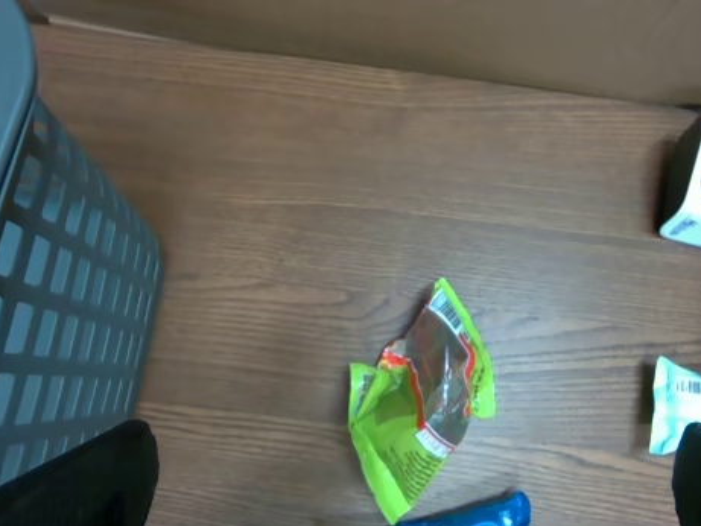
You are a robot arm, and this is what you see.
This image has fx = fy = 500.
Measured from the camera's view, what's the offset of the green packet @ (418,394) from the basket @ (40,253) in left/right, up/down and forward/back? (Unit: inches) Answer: right 8.3 inches / down 4.3 inches / forward 5.5 inches
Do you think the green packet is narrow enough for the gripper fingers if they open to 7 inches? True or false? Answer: true
